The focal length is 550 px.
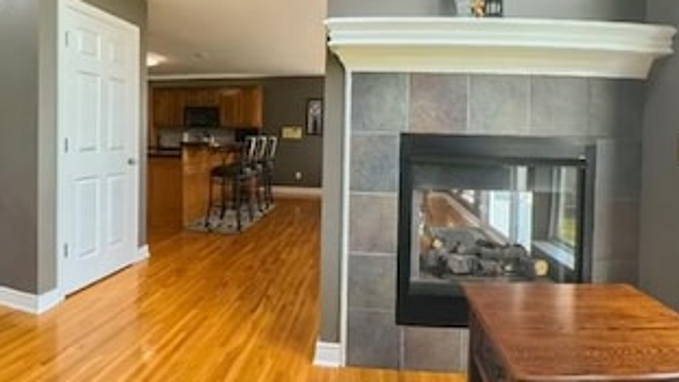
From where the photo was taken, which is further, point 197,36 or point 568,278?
point 197,36

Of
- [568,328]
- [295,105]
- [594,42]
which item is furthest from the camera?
[295,105]

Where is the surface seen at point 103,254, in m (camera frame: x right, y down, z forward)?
(-1.71, 0.44, 3.89)

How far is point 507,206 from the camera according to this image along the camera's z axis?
263 cm

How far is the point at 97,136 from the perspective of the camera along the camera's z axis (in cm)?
372

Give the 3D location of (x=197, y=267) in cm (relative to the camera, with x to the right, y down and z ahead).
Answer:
(-115, 59, 437)

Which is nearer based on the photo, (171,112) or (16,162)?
(16,162)

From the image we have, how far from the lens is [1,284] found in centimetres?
330

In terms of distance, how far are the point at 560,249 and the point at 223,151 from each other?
5168 millimetres

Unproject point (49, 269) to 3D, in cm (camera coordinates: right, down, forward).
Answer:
(-177, 46, 326)

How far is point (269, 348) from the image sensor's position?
2.83 meters

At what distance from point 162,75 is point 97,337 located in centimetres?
716

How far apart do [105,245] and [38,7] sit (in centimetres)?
172

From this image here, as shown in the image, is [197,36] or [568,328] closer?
[568,328]

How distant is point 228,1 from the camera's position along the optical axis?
4242mm

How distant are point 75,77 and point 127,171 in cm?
96

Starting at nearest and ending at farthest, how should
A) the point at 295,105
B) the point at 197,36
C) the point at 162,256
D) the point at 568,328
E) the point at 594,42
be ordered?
the point at 568,328 → the point at 594,42 → the point at 162,256 → the point at 197,36 → the point at 295,105

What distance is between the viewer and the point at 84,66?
350 cm

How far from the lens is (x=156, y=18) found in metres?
4.88

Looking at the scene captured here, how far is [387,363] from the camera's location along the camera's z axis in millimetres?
2637

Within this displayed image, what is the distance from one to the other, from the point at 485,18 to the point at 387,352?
61.9 inches

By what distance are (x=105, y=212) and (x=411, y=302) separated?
2444mm

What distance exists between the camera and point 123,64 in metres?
3.99
